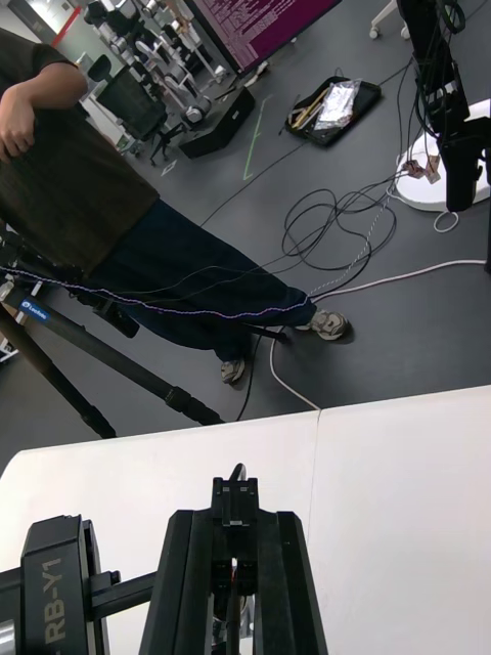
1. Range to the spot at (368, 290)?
Approximately 1307 millimetres.
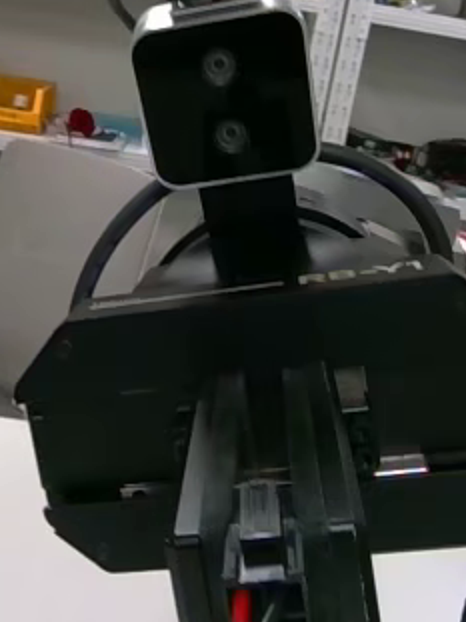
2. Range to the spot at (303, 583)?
Approximately 119 millimetres.
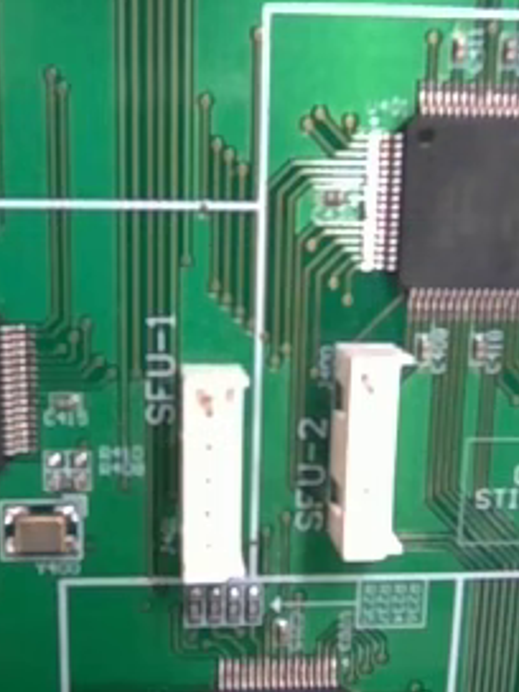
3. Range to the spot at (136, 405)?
Approximately 61 millimetres.
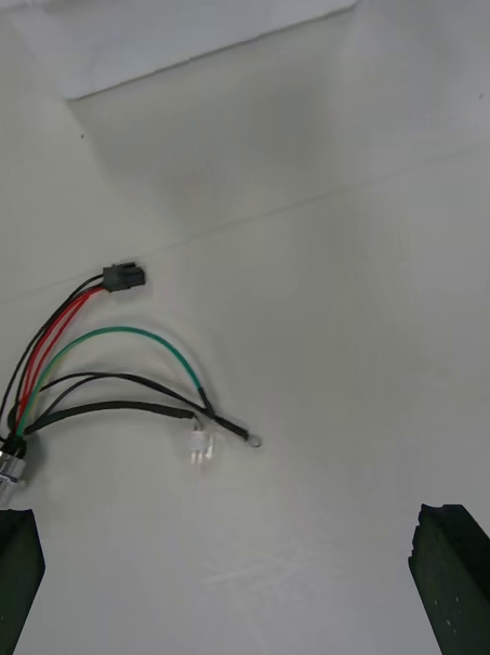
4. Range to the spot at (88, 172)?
Approximately 294 millimetres.
